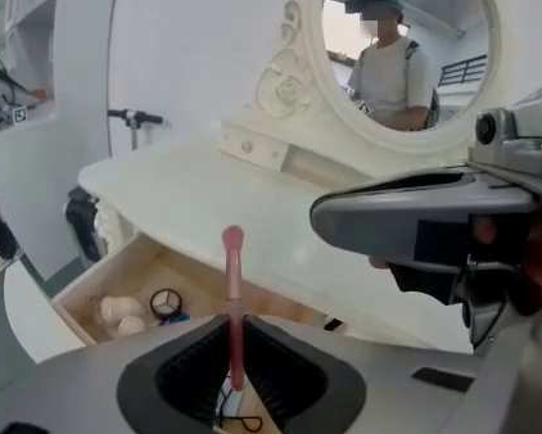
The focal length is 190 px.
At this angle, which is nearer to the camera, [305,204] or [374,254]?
[374,254]

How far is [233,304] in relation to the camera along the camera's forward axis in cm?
11.8

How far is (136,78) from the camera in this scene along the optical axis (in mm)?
547

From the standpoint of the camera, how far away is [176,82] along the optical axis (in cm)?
53.3

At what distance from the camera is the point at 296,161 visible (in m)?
0.548

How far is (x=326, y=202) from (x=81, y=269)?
125.0cm

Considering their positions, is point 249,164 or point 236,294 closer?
point 236,294

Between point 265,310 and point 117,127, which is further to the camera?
point 117,127

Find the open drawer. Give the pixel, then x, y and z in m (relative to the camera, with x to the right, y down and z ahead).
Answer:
[98, 281], at (-0.236, 0.092, 0.197)

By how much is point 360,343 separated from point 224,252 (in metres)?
0.185

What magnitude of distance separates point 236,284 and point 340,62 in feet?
1.872

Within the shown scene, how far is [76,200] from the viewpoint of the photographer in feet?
1.385

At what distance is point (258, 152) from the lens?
1.462 ft

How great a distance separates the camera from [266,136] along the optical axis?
424mm

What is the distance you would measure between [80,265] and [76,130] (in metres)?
0.725

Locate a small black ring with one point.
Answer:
(163, 303)

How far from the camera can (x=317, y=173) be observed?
547 millimetres

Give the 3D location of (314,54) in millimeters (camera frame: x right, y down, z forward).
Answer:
(118, -388, 395)

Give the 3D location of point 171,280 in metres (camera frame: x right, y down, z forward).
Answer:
(-0.171, 0.113, 0.300)
